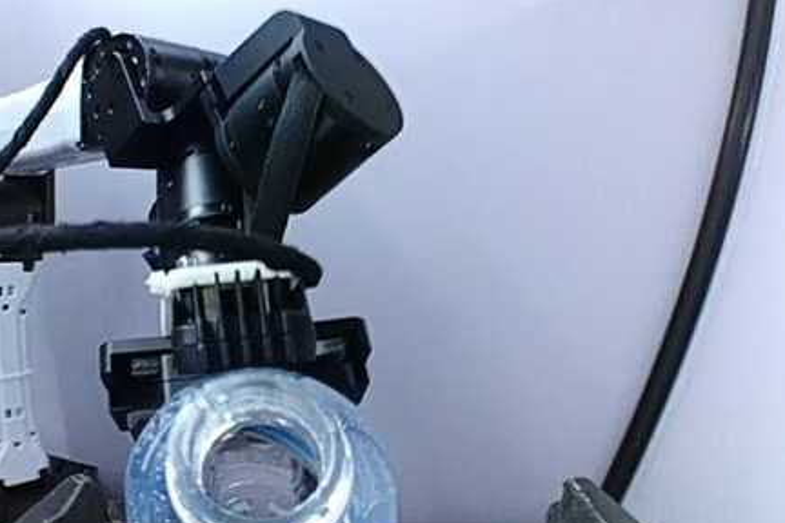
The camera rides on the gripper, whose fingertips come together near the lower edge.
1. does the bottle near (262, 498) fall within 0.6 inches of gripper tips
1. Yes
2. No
2
